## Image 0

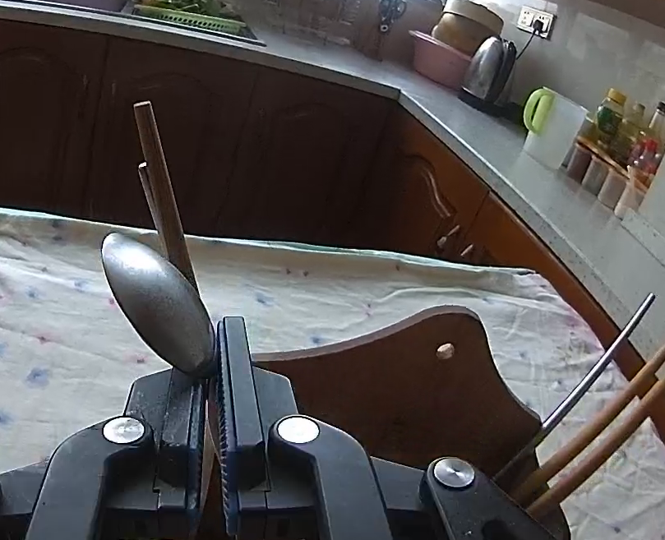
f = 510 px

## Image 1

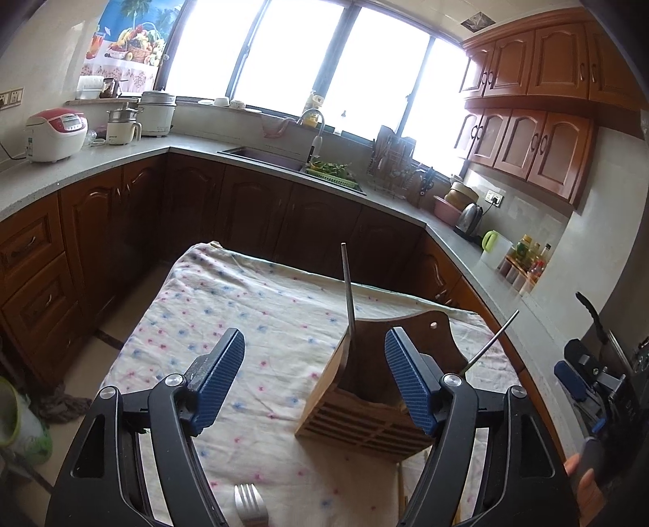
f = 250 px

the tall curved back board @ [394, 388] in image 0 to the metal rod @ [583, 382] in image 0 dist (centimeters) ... 9.0
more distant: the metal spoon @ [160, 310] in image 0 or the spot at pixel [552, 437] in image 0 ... spot at pixel [552, 437] in image 0
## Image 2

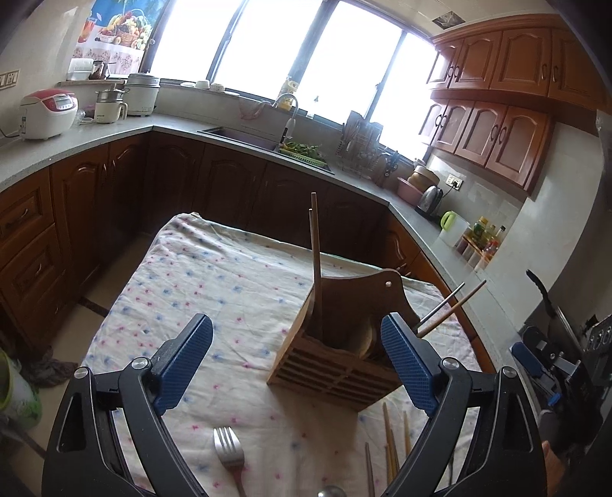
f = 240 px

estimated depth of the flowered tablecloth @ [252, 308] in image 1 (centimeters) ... 39.3
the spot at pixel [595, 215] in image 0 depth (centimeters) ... 90.5
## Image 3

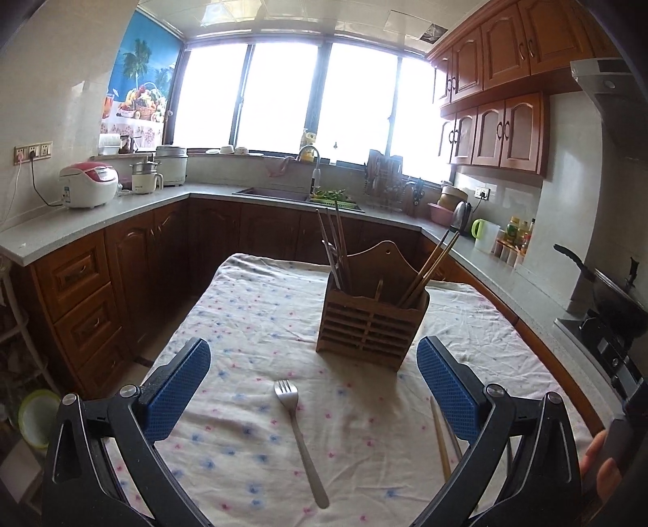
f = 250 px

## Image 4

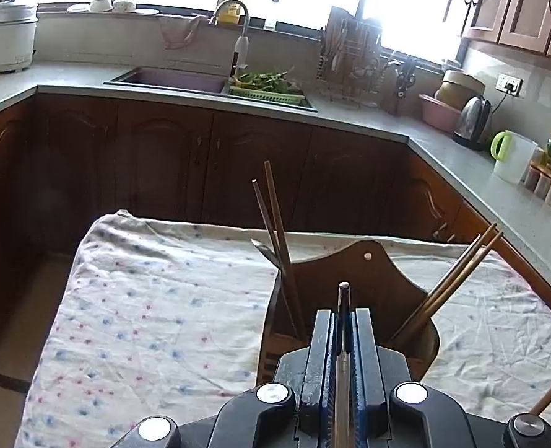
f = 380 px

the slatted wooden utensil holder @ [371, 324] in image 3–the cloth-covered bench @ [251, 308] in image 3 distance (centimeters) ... 23.5
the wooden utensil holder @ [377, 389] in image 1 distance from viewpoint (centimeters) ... 23.3
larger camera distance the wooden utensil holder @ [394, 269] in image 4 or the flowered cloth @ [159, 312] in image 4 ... flowered cloth
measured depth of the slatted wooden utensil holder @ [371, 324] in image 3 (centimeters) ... 34.7
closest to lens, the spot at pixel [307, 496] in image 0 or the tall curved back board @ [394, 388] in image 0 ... spot at pixel [307, 496] in image 0
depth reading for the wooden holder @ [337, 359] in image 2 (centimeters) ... 21.6
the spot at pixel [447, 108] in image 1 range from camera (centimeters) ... 148.4
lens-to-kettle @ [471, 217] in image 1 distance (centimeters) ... 124.1
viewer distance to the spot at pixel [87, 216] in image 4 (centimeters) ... 142.0
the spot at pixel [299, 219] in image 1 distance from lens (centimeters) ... 124.2
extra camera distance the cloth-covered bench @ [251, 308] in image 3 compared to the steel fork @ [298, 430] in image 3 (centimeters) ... 22.1
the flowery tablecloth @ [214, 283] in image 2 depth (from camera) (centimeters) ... 37.9
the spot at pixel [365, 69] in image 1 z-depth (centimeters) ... 140.9
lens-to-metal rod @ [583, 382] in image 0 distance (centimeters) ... 19.9
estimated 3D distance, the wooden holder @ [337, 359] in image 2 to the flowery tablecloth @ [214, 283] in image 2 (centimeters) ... 24.6
